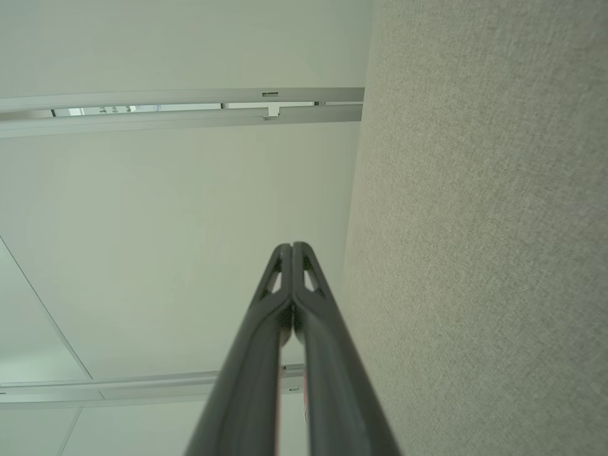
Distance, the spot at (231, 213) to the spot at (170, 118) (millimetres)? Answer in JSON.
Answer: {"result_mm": 284}
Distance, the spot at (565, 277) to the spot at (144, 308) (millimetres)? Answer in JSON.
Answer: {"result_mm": 1088}
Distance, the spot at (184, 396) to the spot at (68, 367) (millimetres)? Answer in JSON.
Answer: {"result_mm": 435}
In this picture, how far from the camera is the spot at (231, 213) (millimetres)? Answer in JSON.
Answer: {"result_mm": 844}
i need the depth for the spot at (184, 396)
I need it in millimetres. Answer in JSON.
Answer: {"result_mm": 1170}
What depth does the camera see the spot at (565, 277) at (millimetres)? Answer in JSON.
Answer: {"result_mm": 150}
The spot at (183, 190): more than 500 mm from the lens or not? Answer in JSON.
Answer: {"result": true}
